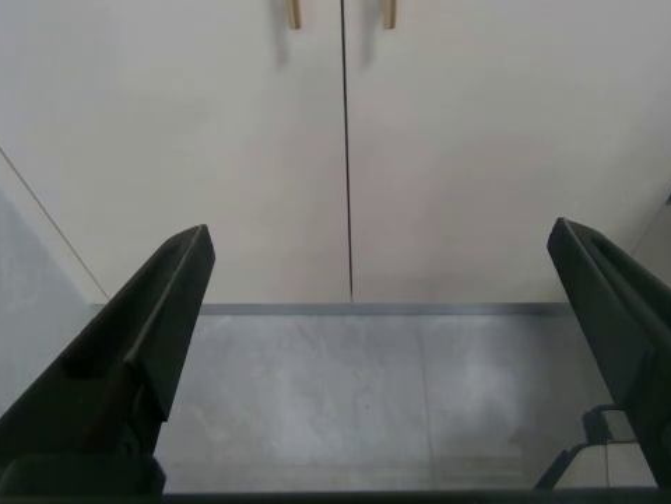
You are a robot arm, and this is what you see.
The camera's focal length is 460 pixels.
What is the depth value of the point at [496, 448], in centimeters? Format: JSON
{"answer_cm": 66.1}

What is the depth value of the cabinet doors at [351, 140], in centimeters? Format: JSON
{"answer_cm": 48.7}

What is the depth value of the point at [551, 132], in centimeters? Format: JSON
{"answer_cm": 47.9}

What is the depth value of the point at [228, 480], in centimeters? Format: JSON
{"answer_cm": 64.5}

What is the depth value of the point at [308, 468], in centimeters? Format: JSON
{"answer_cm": 65.2}

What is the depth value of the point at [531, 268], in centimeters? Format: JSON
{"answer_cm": 65.0}

